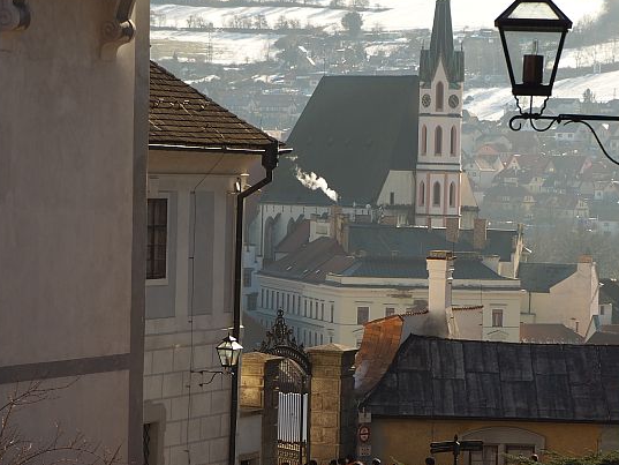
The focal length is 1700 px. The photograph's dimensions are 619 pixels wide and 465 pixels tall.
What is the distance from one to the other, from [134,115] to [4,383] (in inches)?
126

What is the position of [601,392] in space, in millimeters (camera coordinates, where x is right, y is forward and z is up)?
(6676, 38903, -3669)

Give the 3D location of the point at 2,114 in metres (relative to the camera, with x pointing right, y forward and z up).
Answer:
(-2.60, 14.53, 1.00)

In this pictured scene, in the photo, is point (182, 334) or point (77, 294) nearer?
point (77, 294)

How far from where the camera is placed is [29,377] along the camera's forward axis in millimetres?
14878

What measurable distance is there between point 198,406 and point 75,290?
29.2 feet

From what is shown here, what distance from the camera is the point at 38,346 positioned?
49.4 feet

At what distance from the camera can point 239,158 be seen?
2523 cm

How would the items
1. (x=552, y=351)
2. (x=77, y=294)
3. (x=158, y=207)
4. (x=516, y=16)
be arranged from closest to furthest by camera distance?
1. (x=516, y=16)
2. (x=77, y=294)
3. (x=158, y=207)
4. (x=552, y=351)

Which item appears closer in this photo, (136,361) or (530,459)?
(136,361)

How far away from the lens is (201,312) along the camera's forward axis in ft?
81.0

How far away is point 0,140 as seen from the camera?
14.5 meters

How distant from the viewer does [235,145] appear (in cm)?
2475

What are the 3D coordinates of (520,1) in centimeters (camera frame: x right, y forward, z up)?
(128, 1027, 139)

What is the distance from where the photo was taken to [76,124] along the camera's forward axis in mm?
15665

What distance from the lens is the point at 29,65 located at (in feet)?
48.8

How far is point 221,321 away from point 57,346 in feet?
32.8

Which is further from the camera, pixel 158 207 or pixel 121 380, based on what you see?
pixel 158 207

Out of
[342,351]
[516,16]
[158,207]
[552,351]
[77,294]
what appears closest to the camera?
[516,16]

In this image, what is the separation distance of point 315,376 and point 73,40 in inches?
777

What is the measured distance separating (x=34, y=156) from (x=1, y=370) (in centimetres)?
190

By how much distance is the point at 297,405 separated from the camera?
39.9 meters

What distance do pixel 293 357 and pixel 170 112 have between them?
61.8 ft
